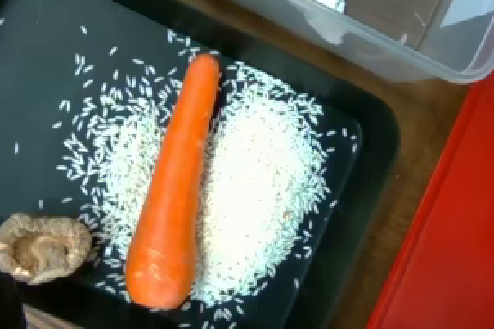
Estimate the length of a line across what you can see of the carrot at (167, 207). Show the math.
Actual span ≈ 13.2 cm
Opposite edges: (155, 308), (183, 81)
Apparent span = √((183 − 155)² + (308 − 81)²) = 229 px
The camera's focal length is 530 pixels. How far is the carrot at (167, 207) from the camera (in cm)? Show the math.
Distance from the camera = focal length × actual span ÷ apparent span = 530 × 13.2 ÷ 229 = 30.6 cm
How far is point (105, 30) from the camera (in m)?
0.334
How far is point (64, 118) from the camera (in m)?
0.326
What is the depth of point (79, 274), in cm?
32.3
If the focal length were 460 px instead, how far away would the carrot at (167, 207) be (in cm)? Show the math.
Distance from the camera = focal length × actual span ÷ apparent span = 460 × 13.2 ÷ 229 = 26.5 cm
